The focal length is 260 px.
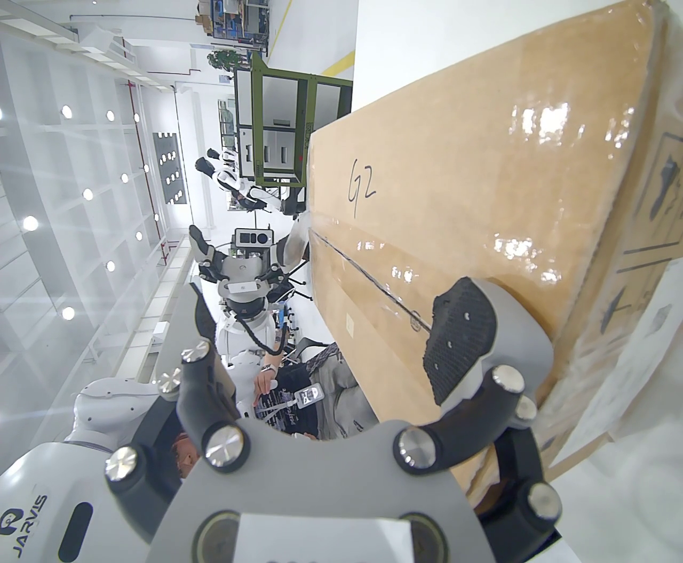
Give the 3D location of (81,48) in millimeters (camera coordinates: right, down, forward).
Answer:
(-4424, -4028, 3936)

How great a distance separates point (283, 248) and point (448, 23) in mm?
343

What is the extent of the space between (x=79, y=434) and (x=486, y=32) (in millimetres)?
830

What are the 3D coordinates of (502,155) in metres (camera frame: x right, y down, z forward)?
(0.054, -0.038, 0.077)

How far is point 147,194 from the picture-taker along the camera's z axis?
5.896m

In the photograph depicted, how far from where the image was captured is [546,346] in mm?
67

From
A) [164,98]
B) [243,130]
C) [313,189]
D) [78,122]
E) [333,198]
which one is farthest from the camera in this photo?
[164,98]

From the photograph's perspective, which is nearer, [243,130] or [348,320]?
[348,320]

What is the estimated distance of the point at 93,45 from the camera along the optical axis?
4022 mm

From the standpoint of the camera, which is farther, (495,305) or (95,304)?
(95,304)

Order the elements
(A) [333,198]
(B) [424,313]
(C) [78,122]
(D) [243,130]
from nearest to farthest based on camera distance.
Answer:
(B) [424,313] → (A) [333,198] → (D) [243,130] → (C) [78,122]

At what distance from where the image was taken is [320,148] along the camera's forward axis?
10.45 inches

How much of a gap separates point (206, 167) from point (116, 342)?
393.4 centimetres

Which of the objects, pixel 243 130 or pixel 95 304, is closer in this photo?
pixel 243 130

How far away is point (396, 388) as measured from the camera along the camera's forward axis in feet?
0.589

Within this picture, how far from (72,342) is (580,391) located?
5861 mm

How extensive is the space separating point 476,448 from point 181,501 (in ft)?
0.207

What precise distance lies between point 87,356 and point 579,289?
5.860 metres

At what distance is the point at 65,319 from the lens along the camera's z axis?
3.861 m

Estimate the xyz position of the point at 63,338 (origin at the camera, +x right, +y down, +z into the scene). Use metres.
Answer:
(-4.242, 1.018, 3.790)

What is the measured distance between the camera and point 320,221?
11.86 inches

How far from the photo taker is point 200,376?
3.06 inches

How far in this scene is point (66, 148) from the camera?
4023 millimetres
